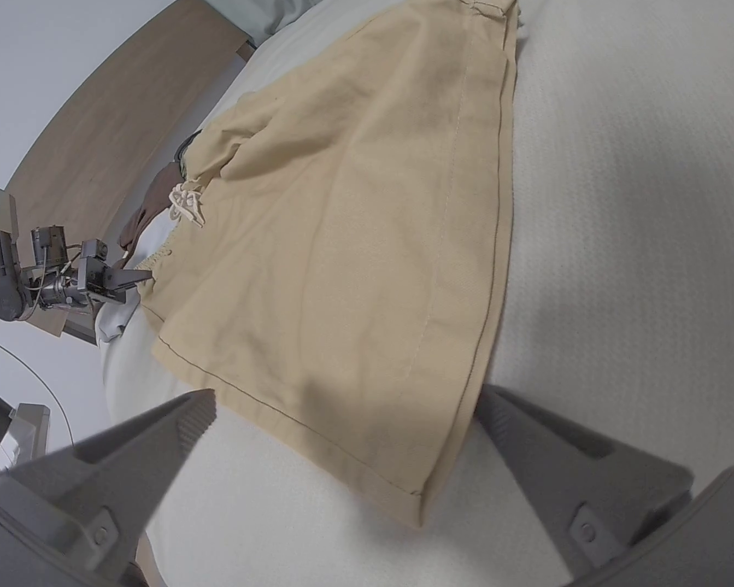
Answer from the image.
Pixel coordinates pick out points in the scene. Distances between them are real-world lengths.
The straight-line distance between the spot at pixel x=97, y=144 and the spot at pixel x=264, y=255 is 106.8 centimetres.
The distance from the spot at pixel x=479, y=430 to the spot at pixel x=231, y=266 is 16.8 centimetres.
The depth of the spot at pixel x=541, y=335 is 8.0 centimetres.
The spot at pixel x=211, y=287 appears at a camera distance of 17.5 centimetres.
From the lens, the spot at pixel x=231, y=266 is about 17.7 centimetres away.
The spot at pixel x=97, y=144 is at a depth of 62.2 centimetres.
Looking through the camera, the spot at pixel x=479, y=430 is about 8.4 centimetres away.
